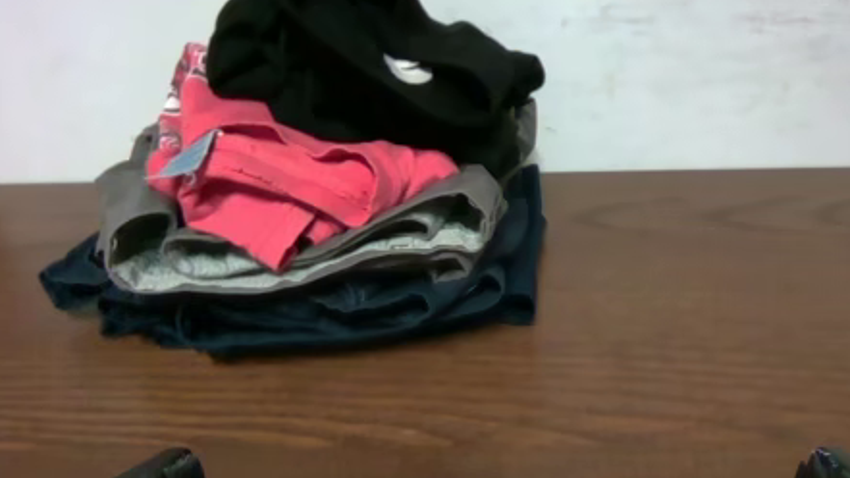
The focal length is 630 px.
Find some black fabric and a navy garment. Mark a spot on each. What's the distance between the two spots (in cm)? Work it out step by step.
Black fabric: pixel (313, 26), depth ≈ 33.1 cm
Navy garment: pixel (386, 307), depth ≈ 35.0 cm
Difference in the image plane ≈ 15.5 cm
Depth difference = 35.0 - 33.1 = 1.9 cm
Straight-line distance = √(difference in the image plane² + depth difference²) = √(15.5² + 1.9²) = 15.6 cm
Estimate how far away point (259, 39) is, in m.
0.380
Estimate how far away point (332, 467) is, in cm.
31.3
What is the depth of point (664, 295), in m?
0.433
